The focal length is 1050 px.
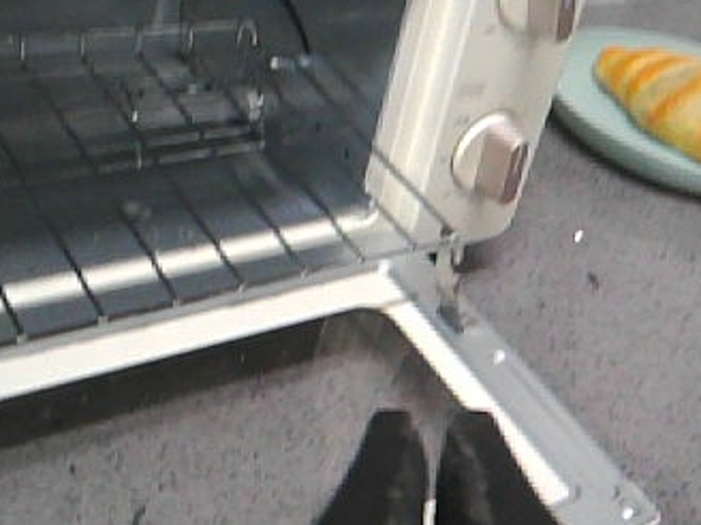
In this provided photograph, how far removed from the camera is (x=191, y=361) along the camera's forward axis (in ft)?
1.375

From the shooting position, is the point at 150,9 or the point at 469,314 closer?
the point at 469,314

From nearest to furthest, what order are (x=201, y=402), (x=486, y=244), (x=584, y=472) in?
(x=584, y=472)
(x=201, y=402)
(x=486, y=244)

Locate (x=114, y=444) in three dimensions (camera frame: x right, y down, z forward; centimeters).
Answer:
(-8.1, 6.3, 38.1)

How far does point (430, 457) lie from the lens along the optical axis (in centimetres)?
33.6

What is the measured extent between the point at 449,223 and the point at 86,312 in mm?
152

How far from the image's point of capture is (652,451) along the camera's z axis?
422mm

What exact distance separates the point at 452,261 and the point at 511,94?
75 mm

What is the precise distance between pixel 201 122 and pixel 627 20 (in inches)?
17.11

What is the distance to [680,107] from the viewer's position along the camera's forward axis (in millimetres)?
631

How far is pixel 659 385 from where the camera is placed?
1.494 feet

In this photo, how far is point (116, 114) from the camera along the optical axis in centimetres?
50.9

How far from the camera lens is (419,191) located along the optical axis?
0.430 metres

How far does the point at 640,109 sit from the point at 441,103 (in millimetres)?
291

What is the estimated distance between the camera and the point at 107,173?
472 mm

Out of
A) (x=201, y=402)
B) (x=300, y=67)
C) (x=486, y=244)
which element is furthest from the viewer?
(x=486, y=244)

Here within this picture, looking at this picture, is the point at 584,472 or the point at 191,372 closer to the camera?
the point at 584,472

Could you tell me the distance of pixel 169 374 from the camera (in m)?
0.412

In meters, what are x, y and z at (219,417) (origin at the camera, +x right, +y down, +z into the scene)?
(-0.048, 0.056, 0.398)

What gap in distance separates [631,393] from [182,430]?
18.9cm

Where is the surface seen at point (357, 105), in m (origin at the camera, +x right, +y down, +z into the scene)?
(0.003, -0.066, 0.442)

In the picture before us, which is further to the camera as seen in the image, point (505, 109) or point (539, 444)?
point (505, 109)

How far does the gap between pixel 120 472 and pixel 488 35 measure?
20.5cm
